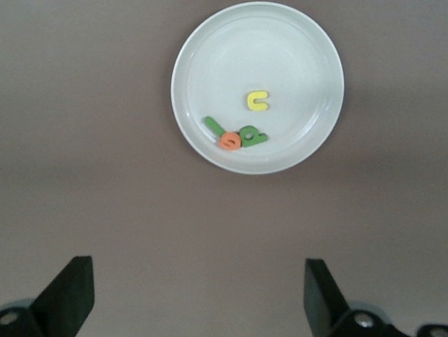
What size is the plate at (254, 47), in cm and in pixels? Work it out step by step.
Physical span ≈ 19.7 cm
Edges: (171, 88), (343, 88)
Span in pixels = 343 - 171 = 172 px
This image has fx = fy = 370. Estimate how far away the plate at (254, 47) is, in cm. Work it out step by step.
Depth = focal length * physical span / span in pixels = 370 * 19.7 / 172 = 42.4 cm
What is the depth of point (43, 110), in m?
0.448
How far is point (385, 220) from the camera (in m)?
0.489
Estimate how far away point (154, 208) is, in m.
0.484
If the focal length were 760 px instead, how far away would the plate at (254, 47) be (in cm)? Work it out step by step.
Depth = focal length * physical span / span in pixels = 760 * 19.7 / 172 = 87.0 cm
